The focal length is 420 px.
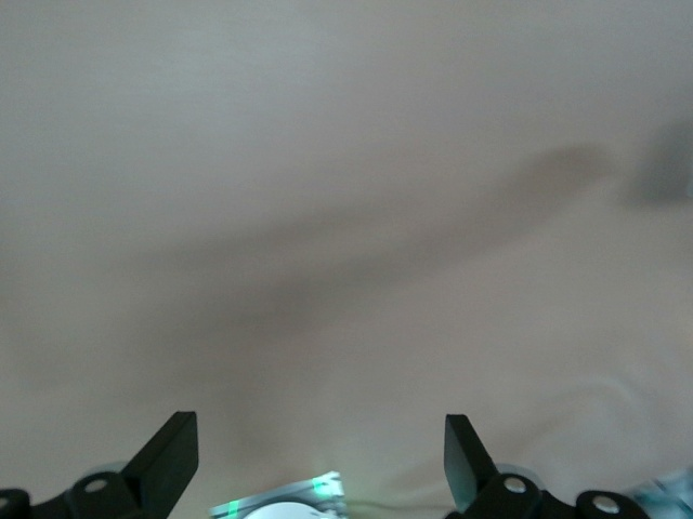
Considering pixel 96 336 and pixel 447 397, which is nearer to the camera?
pixel 96 336

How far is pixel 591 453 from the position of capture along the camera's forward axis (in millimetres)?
736

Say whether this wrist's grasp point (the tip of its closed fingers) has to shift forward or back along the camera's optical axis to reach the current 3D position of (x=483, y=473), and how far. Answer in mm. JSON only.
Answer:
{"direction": "back", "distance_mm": 51}

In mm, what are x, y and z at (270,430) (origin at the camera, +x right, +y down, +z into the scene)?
(-114, 238, 596)

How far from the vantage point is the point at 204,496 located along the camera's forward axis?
0.607 meters

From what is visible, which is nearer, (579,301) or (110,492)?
(110,492)

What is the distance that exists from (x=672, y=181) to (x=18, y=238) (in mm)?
851

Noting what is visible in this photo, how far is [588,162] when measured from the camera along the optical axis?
1.861 feet

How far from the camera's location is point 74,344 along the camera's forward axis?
0.507 meters

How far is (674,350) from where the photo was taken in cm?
70.0

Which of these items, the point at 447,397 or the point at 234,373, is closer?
the point at 234,373

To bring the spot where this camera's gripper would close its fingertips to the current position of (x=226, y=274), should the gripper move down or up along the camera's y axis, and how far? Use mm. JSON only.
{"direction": "up", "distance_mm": 50}

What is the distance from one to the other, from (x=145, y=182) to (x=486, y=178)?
0.416 meters

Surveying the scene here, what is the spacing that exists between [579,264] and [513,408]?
0.250 metres

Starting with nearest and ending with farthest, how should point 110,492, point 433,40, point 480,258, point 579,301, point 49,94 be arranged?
point 110,492 → point 49,94 → point 433,40 → point 480,258 → point 579,301

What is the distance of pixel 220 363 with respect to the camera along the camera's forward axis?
55.1 cm

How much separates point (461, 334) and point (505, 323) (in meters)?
0.069

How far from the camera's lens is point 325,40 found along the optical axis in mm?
461

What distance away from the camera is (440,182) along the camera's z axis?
53.5cm

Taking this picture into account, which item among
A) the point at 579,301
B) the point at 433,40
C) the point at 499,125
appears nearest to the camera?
the point at 433,40

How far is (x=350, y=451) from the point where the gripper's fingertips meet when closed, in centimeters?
51.9

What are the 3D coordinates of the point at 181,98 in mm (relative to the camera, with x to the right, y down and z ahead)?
(-182, -179, 451)

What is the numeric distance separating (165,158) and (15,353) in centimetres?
29.8

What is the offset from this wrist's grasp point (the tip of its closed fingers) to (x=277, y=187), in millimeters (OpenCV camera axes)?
(-75, -153, 335)

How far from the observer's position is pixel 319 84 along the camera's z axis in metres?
0.474

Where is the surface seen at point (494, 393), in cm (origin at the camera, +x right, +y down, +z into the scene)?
(22.6, 20.2, 65.3)

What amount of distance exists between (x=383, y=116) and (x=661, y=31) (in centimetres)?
37.7
